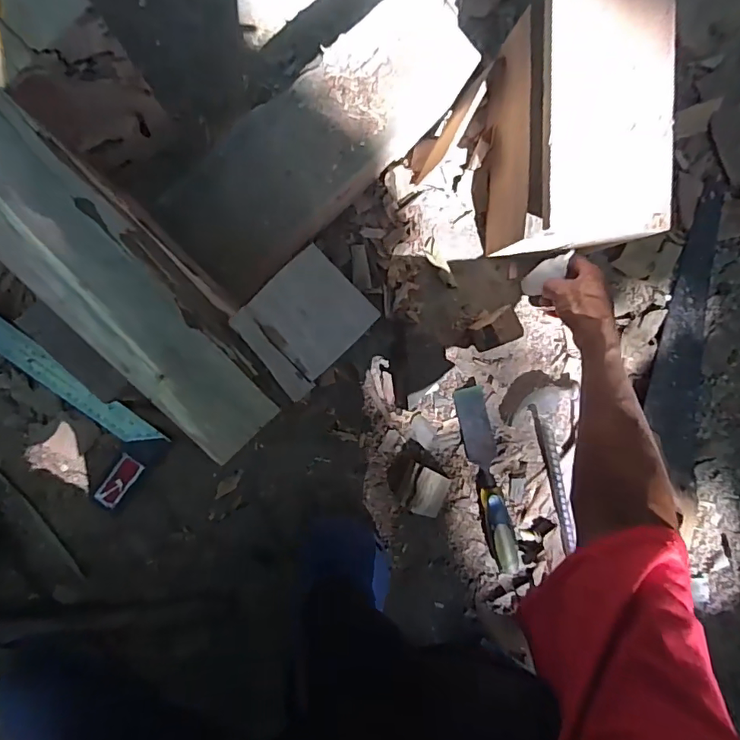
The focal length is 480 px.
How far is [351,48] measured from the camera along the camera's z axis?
1.487 ft

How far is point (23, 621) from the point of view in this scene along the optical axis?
22.71 inches

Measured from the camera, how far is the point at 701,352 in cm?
66.4

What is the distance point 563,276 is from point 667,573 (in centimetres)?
36.4

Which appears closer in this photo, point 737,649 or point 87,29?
point 87,29

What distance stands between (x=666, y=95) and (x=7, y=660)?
94.0 centimetres

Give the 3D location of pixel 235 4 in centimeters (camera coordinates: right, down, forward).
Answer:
(-15.9, -43.2, 57.4)

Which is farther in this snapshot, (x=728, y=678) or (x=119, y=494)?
(x=728, y=678)

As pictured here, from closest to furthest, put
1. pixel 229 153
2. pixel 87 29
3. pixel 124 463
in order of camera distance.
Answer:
pixel 87 29
pixel 229 153
pixel 124 463

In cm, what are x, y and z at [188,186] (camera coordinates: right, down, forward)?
(-16.6, -16.8, 44.4)

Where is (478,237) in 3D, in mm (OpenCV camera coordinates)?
(141, -173, 631)

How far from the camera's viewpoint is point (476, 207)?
634mm

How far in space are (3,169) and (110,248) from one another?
70mm

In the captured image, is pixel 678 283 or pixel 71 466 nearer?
pixel 71 466

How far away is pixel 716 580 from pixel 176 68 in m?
0.964

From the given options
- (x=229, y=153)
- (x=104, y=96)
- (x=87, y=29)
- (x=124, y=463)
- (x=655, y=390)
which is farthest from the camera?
(x=655, y=390)

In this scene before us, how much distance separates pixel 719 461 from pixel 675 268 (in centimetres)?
26.9

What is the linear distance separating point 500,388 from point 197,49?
1.826ft

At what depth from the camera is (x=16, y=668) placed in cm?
56.6

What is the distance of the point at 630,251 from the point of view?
645 mm

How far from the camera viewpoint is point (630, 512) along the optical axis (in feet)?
1.216

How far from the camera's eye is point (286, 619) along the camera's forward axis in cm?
57.2

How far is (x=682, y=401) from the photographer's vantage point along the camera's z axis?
0.659 m
